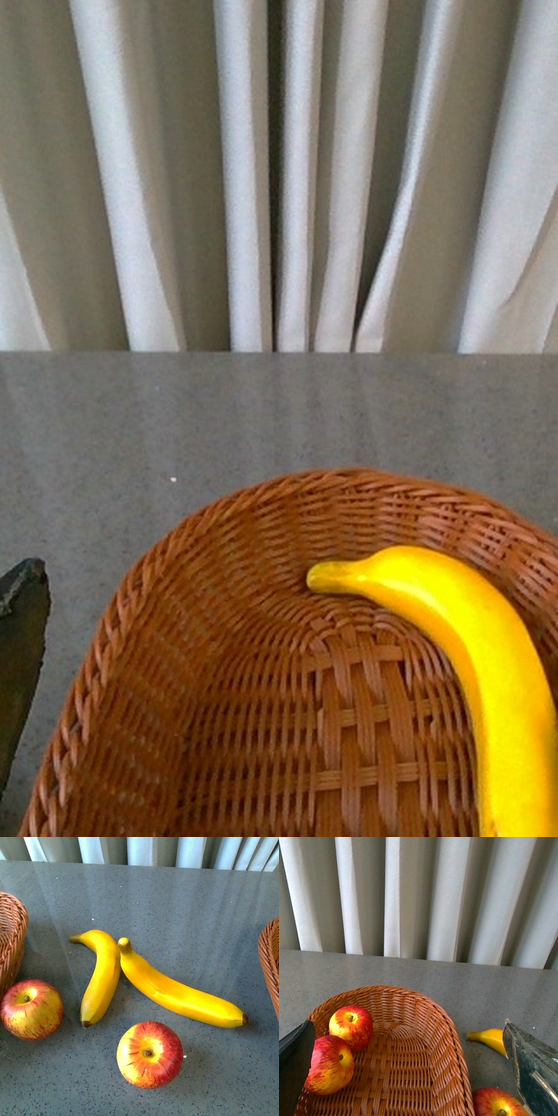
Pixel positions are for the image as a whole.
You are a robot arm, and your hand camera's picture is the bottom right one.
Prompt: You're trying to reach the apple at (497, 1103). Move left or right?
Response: right

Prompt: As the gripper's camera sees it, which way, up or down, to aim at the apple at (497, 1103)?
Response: down

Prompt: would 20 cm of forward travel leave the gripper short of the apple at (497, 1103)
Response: no

